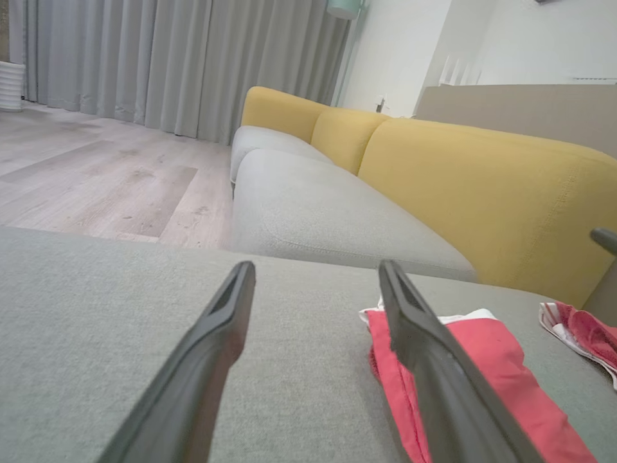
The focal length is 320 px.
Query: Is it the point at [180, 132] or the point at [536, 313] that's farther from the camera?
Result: point at [180, 132]
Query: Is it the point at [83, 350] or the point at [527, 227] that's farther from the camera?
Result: point at [527, 227]
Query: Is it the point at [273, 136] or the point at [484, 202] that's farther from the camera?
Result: point at [273, 136]
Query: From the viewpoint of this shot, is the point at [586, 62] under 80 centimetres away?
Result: no
